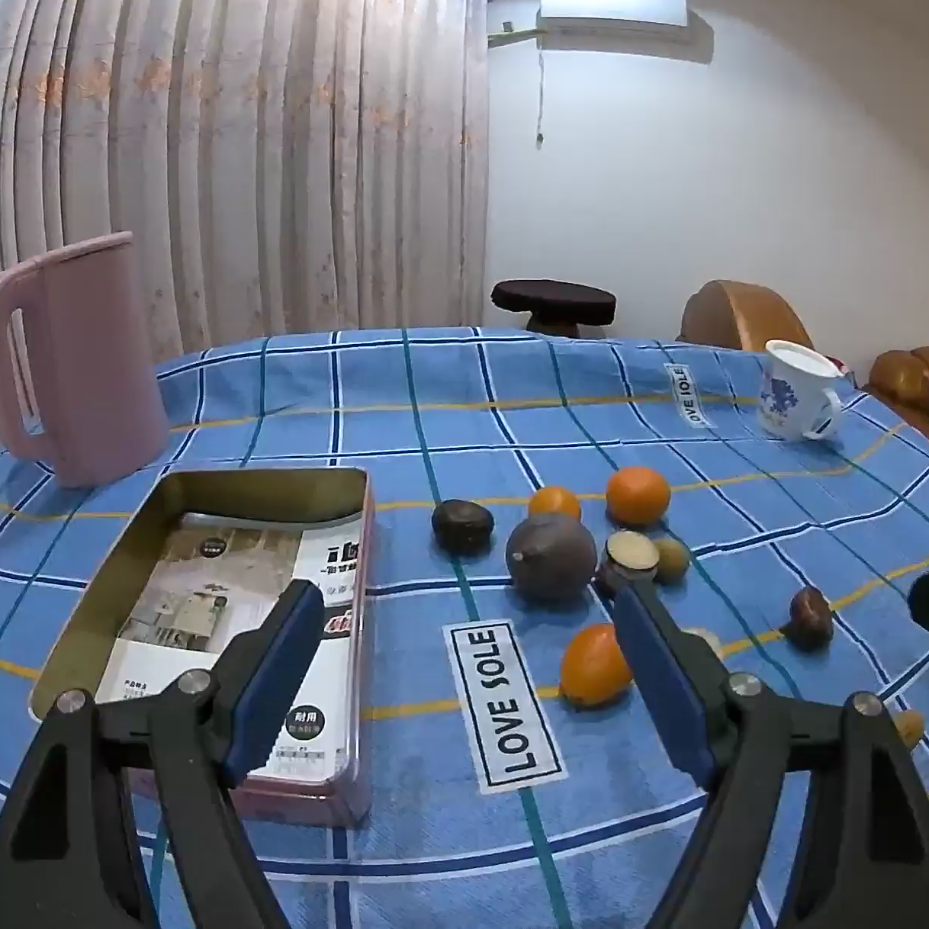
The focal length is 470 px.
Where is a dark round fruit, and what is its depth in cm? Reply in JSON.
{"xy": [461, 525], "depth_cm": 28.2}
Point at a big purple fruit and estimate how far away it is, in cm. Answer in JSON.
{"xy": [550, 557], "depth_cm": 23.5}
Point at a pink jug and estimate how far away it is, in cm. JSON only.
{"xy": [73, 364], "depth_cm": 28.2}
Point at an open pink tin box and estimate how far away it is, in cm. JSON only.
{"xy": [279, 785], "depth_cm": 11.8}
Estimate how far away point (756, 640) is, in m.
0.220
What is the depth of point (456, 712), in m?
0.191
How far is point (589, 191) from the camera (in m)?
2.239
